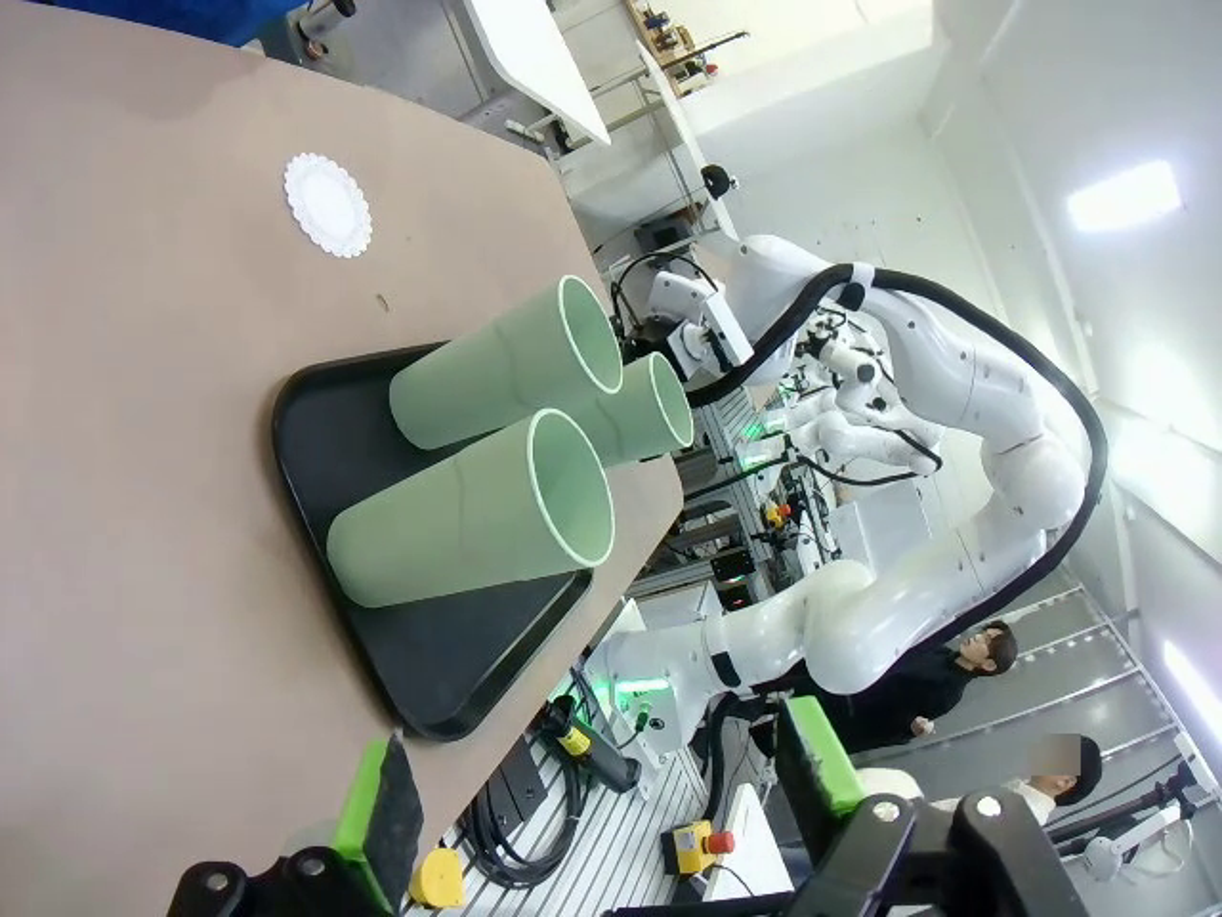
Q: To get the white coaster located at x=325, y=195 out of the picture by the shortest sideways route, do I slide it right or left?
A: left
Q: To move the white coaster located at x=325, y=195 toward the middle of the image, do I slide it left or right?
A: right
